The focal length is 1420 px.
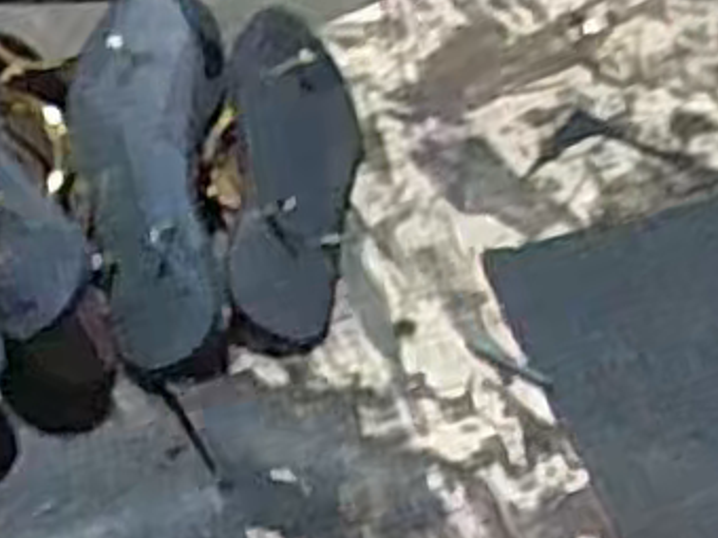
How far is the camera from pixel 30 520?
2.462 ft

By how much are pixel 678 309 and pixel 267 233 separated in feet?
0.813

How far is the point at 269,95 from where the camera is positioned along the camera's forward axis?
2.986 ft

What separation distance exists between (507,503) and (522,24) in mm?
397

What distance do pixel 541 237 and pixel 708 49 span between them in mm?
229

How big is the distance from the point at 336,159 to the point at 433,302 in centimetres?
11.8

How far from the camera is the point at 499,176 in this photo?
929 millimetres

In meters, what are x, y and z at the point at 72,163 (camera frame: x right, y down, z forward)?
(-0.170, -0.063, 0.836)

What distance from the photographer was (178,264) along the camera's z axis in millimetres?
806

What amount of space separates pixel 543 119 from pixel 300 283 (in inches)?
8.52

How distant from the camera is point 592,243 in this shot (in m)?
0.887

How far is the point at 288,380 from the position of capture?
821 mm

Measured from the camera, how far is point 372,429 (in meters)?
0.803

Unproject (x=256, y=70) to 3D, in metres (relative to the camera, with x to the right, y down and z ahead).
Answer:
(-0.066, -0.127, 0.913)

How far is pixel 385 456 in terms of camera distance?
792 millimetres

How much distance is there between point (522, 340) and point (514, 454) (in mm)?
82

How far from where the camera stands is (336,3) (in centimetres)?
103.3

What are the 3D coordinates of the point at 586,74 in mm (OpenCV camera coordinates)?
(153, -132, 996)
